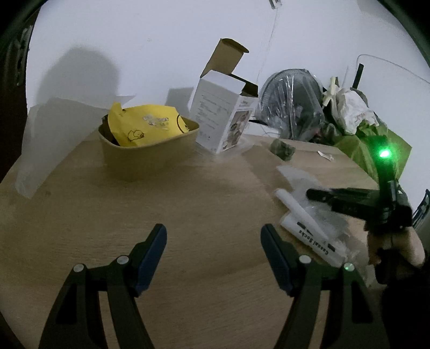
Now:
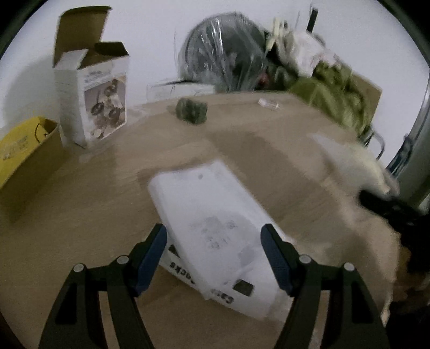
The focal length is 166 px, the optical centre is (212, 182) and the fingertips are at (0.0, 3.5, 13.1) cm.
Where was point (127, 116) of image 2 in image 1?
[239, 140]
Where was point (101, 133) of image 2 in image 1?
[226, 145]
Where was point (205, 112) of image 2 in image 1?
[292, 154]
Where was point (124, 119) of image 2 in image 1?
[237, 141]
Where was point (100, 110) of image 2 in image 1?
[233, 128]
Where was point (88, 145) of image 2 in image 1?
[216, 151]
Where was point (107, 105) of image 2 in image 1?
[237, 127]
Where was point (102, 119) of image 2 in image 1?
[231, 136]
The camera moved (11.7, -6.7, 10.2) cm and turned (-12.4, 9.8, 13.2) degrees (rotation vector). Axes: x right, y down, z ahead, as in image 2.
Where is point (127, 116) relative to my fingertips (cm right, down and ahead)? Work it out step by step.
Match in image 1: (239, 140)
Lens distortion: too large to triangulate
Depth ≈ 26.2 cm
Right of the camera ≈ -15.9 cm
Down from the camera ≈ -12.5 cm
From the fingertips = (right, down, depth) - fingertips = (-15.9, -12.5, 26.2) - (0.0, 3.5, 13.1) = (-15.9, -16.0, 13.1) cm
Between the fingers? no
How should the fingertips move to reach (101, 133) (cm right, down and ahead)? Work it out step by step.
Match in image 1: (226, 145)
Lens distortion: too large to triangulate
Depth ≈ 20.1 cm
Right of the camera ≈ -16.9 cm
Down from the camera ≈ -7.6 cm
From the fingertips = (right, down, depth) - fingertips = (-16.9, -7.6, 20.1) - (0.0, 3.5, 13.1) = (-16.9, -11.1, 7.0) cm
Between the fingers? no
